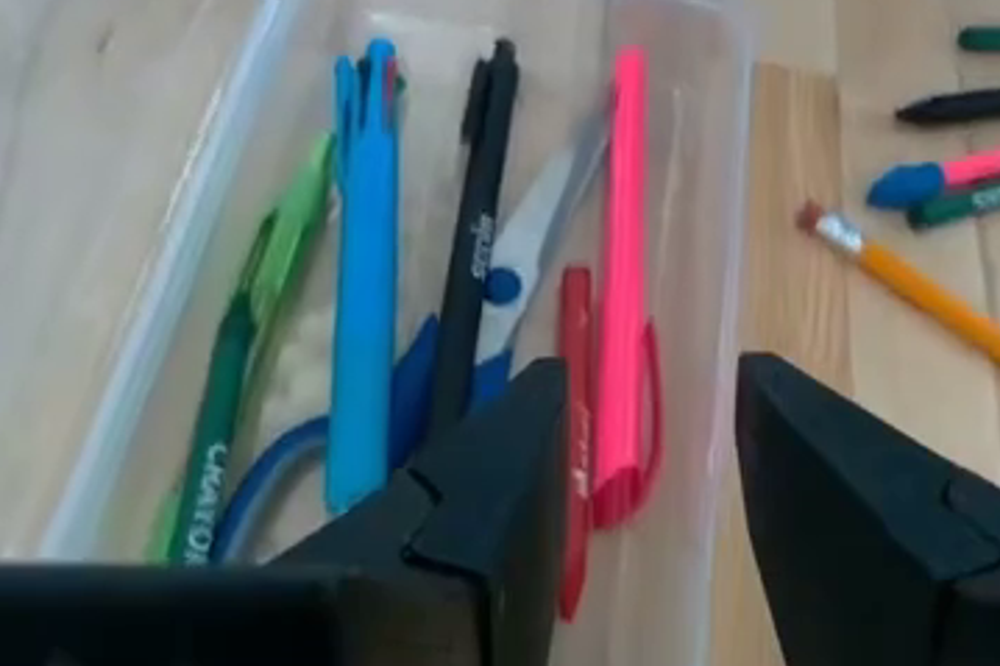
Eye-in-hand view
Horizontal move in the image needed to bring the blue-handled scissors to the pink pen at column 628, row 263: right.
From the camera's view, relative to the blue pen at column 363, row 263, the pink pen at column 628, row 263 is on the right.
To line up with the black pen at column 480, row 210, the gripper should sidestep left.
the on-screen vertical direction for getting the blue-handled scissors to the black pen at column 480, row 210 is up
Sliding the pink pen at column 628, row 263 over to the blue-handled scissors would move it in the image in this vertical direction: down.
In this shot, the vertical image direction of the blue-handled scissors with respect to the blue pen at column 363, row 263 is down.
